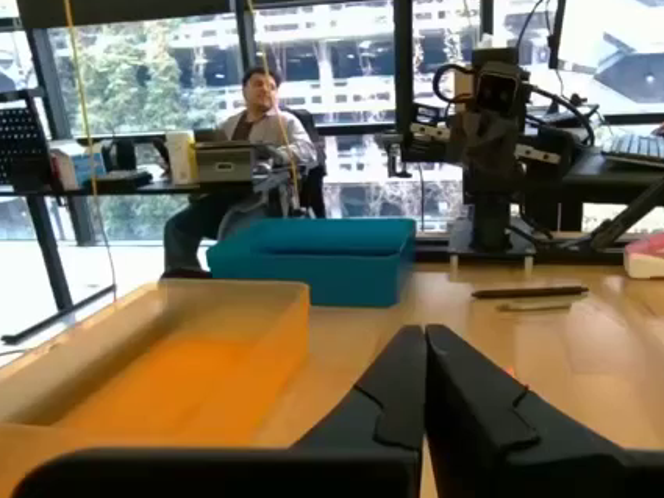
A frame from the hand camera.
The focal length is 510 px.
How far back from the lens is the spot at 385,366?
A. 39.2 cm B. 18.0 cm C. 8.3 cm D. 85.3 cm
C.
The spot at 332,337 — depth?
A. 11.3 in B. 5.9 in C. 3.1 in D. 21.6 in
D.
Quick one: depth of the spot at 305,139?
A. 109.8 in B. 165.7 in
A.
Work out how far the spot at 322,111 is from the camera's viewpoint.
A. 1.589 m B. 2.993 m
B.
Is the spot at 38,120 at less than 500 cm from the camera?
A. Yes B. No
A.
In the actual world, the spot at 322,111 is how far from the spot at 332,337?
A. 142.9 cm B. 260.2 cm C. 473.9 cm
B.
